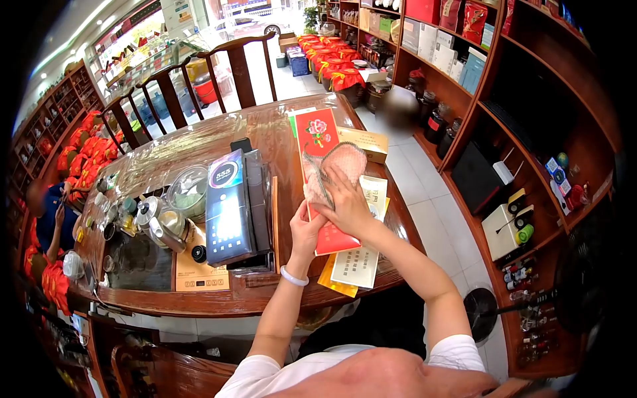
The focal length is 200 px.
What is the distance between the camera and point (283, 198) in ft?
1.850

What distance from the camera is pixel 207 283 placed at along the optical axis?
1.532ft

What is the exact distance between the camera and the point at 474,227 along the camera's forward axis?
1.083 meters

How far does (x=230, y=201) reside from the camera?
1.337ft

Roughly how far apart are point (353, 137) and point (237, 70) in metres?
0.934

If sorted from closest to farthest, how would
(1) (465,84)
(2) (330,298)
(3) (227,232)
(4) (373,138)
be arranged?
(3) (227,232)
(2) (330,298)
(4) (373,138)
(1) (465,84)

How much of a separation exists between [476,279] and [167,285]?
5.250ft

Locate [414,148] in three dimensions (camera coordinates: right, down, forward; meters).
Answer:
(0.822, -0.426, 1.547)

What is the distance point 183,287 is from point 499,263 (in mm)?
1668

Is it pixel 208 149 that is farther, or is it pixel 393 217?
pixel 208 149

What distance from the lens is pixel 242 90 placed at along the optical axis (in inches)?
42.73

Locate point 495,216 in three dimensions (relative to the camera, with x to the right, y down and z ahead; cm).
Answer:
(114.8, 11.7, 93.4)

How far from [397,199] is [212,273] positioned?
0.571m

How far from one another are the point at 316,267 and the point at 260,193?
0.216 meters

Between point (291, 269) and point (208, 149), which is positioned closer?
point (291, 269)

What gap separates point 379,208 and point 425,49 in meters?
1.446

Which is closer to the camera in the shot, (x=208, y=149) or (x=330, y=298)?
(x=330, y=298)

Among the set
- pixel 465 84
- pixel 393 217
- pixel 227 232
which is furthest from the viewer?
pixel 465 84

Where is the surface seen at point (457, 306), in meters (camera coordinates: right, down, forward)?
(0.244, 0.187, 0.253)

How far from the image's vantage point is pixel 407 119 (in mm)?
1564

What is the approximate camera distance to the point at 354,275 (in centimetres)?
37.8

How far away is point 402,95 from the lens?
59.19 inches

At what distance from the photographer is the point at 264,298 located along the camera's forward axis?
1.417 feet
